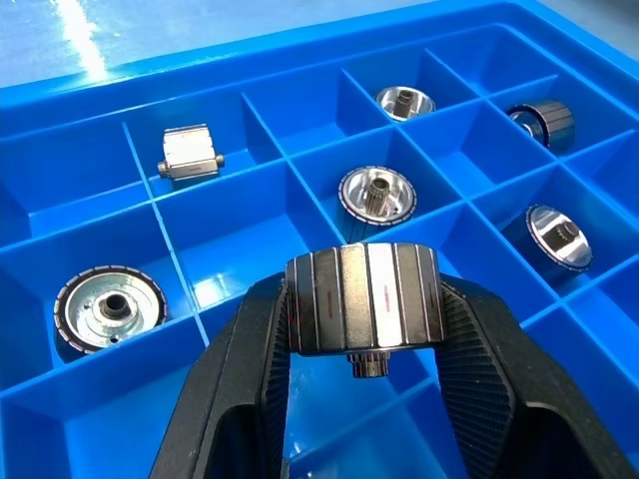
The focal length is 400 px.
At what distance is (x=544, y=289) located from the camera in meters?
0.137

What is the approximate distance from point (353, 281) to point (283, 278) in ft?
0.071

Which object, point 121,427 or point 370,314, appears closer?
point 370,314

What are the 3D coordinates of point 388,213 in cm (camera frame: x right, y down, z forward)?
(3.2, -1.1, 16.6)

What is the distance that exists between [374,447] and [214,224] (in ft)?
0.340

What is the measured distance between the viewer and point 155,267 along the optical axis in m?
0.161

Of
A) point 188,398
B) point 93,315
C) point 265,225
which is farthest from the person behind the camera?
point 265,225

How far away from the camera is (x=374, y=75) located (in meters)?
0.207

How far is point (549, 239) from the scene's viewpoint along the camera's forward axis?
0.160 metres

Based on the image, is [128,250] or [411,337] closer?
[411,337]

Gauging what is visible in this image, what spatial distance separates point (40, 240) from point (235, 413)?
0.109 metres

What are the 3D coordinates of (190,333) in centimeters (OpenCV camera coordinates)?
(-4.0, 3.0, 12.7)

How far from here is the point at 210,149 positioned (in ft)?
0.534

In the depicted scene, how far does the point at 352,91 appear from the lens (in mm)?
194

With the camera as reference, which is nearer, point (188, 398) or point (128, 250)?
point (188, 398)

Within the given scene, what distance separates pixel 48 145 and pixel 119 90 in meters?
0.035

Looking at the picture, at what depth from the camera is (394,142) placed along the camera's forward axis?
0.593 feet

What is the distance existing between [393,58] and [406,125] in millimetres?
49

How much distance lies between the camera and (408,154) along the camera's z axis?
0.580 feet

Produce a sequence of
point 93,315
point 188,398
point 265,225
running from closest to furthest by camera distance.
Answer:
point 188,398 → point 93,315 → point 265,225

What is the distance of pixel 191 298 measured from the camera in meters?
0.127

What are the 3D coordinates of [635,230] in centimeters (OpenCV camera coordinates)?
(12.9, -0.4, 15.7)

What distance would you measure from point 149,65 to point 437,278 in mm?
140
